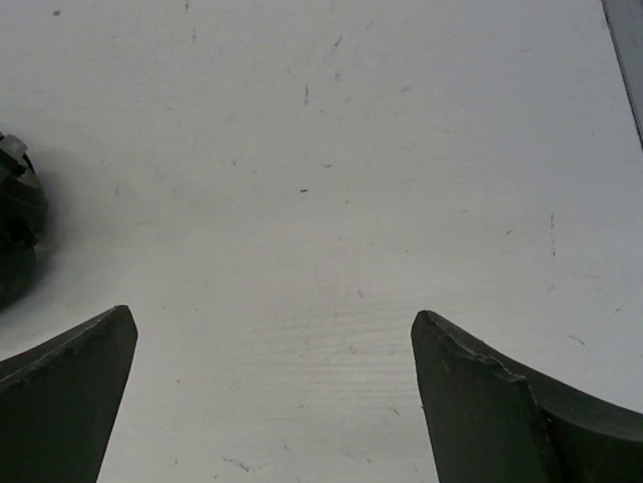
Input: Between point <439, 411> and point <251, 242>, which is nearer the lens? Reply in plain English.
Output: Going with point <439, 411>.
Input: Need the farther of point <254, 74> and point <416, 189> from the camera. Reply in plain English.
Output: That's point <254, 74>.
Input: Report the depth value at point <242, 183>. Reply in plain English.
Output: 33.2 centimeters.
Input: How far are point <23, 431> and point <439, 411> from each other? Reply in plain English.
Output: Just about 9.1 centimeters.
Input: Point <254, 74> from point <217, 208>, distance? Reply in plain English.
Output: Roughly 10.0 centimeters in a straight line.
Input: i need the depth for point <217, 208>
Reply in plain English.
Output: Its depth is about 32.8 centimeters.
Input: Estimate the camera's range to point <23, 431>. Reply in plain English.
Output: Looks like 8.5 centimeters.
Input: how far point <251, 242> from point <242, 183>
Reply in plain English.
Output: 4.1 centimeters or so.
